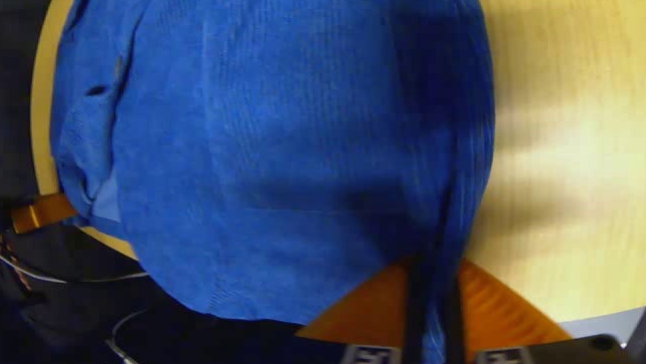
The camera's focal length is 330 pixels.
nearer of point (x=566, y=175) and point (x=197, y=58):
Point (x=566, y=175)
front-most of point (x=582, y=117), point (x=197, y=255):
Point (x=582, y=117)
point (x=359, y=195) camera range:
14 centimetres
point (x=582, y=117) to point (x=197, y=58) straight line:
20 centimetres
